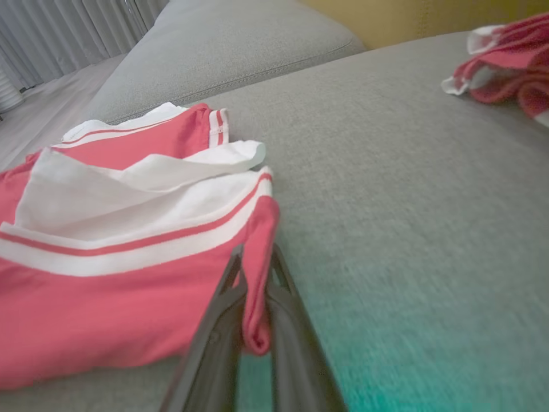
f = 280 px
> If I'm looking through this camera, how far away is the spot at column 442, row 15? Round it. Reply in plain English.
From the viewpoint of this photo, the spot at column 442, row 15 is 0.43 meters away.
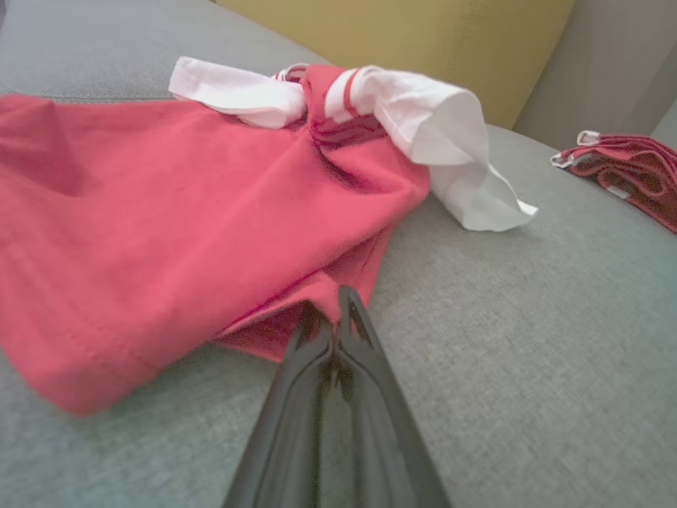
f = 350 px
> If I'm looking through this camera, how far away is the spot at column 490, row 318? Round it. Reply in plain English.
From the viewpoint of this photo, the spot at column 490, row 318 is 0.14 meters away.
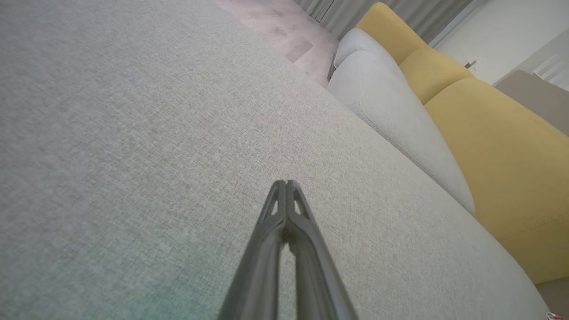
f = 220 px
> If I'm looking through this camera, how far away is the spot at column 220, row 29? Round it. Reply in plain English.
From the viewpoint of this photo, the spot at column 220, row 29 is 0.28 meters away.
